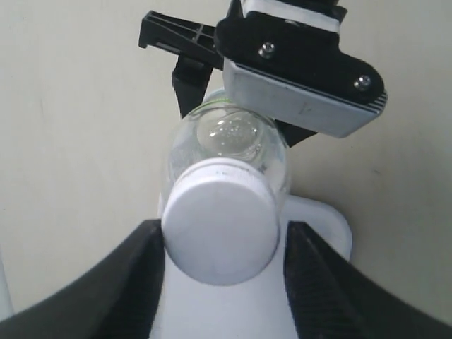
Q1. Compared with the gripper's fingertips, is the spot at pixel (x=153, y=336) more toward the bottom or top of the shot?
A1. Bottom.

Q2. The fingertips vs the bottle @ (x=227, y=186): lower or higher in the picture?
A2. Lower.

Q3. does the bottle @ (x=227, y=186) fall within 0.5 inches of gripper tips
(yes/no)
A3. No.

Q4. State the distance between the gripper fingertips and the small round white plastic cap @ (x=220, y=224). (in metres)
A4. About 0.015 metres.

